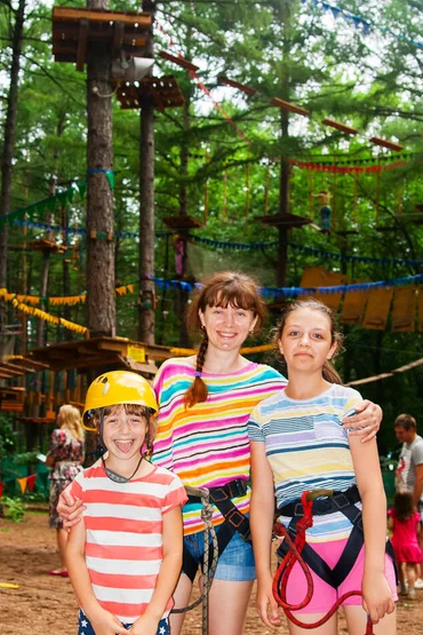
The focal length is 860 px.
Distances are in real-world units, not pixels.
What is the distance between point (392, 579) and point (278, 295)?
1735 cm

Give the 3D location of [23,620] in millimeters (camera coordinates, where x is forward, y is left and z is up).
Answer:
(6087, 1339, -2156)

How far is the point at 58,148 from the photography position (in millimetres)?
19107

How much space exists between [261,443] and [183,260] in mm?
16369

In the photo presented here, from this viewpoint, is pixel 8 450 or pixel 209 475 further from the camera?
pixel 8 450

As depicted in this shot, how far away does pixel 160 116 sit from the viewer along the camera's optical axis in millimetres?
22434

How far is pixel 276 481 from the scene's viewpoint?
280 centimetres

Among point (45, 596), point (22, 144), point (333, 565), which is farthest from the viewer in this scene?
point (22, 144)

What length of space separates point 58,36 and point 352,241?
19402 mm

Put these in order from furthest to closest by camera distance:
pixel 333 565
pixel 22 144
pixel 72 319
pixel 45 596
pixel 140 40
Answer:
pixel 72 319 > pixel 22 144 > pixel 140 40 > pixel 45 596 > pixel 333 565

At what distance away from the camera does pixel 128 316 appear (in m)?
30.1

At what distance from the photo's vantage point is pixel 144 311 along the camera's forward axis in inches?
552

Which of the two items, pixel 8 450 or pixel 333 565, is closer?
pixel 333 565

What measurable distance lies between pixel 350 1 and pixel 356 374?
1500 centimetres

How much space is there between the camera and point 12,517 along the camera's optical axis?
50.7 feet

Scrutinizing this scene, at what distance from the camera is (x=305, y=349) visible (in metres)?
2.80

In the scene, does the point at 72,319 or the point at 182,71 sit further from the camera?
the point at 72,319

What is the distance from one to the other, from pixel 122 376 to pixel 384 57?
17.6 m

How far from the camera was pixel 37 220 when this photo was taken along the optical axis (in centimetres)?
2731

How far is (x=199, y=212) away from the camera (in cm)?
2975

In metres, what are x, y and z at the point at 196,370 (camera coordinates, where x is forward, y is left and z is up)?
(3.10, 0.06, -0.19)

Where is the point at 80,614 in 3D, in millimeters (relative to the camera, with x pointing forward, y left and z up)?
(2706, 414, -940)

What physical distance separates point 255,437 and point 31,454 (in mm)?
20324
